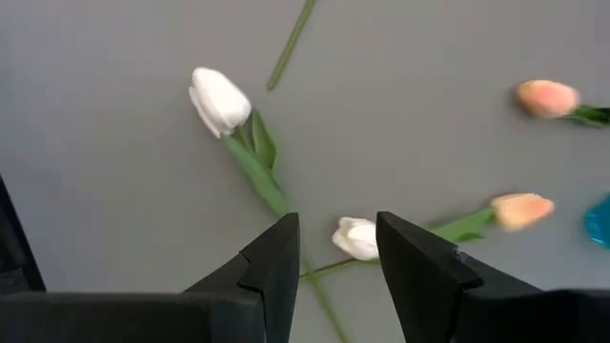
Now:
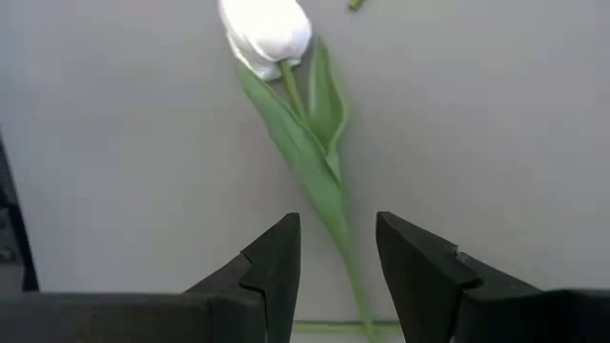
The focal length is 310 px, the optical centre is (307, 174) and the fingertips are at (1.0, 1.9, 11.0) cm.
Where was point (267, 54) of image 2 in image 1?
[230, 123]
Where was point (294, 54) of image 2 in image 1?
[243, 120]
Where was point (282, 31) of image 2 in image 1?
[237, 111]
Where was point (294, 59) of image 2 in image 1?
[242, 122]
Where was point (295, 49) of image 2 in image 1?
[244, 117]
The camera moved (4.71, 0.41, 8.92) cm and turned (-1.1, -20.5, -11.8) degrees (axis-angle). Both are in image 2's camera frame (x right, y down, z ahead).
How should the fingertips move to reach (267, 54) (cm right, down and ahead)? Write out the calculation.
Same point in image 1: (230, 123)
Lens distortion: small
With the camera's turn undone = (230, 123) rotated by (1.1, 20.5, 11.8) degrees = (354, 115)
Disparity in x = 354 - 267 = 87 px
Pixels from centre = 354 - 307 = 47 px
Depth = (focal length × move right - pixels from centre × move ahead) / disparity = (310 × 4.71 - 47 × 8.92) / 87 = (1460.1 - 419.24) / 87 = 1040.86 / 87 = 12.0 cm
Right of the camera = (x - centre x) × depth / focal length = (267 - 307) × 12.0 / 310 = -1.5 cm
Down from the camera = (y - centre y) × depth / focal length = (54 - 174) × 12.0 / 310 = -4.6 cm
Offset = (right, down, depth) - fingertips = (-1.5, -4.6, 12.0) - (1.0, 1.9, 11.0) = (-2.5, -6.5, 1.0) cm
Is that point where the fingertips would close? no
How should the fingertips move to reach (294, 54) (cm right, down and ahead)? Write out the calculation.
Same point in image 1: (243, 120)
Lens distortion: small
With the camera's turn undone = (243, 120) rotated by (1.1, 20.5, 11.8) degrees = (367, 114)
Disparity in x = 367 - 294 = 73 px
Pixels from centre = 367 - 307 = 60 px
Depth = (focal length × move right - pixels from centre × move ahead) / disparity = (310 × 4.71 - 60 × 8.92) / 73 = (1460.1 - 535.2) / 73 = 924.9 / 73 = 12.7 cm
Right of the camera = (x - centre x) × depth / focal length = (294 - 307) × 12.7 / 310 = -0.5 cm
Down from the camera = (y - centre y) × depth / focal length = (54 - 174) × 12.7 / 310 = -4.9 cm
Offset = (right, down, depth) - fingertips = (-0.5, -4.9, 12.7) - (1.0, 1.9, 11.0) = (-1.5, -6.8, 1.7) cm
Is that point where the fingertips would close? no
